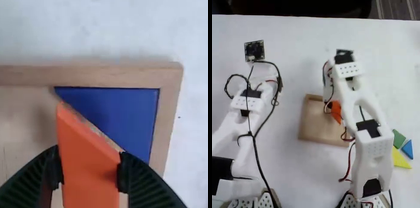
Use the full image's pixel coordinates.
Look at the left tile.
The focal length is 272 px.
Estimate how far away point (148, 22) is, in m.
0.121
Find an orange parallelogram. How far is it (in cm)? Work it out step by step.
Position in the image: (88, 176)
Edge pixels: (62, 175), (117, 170)
Size in pixels = √((117 - 62)² + (175 - 170)²) = 55 px
True size ≈ 2.6 cm
Distance = focal length · true size / size in pixels = 272 · 2.6 / 55 = 12.9 cm
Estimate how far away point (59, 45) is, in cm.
12.6
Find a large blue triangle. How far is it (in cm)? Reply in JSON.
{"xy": [121, 116], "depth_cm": 13.8}
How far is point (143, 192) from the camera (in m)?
0.095
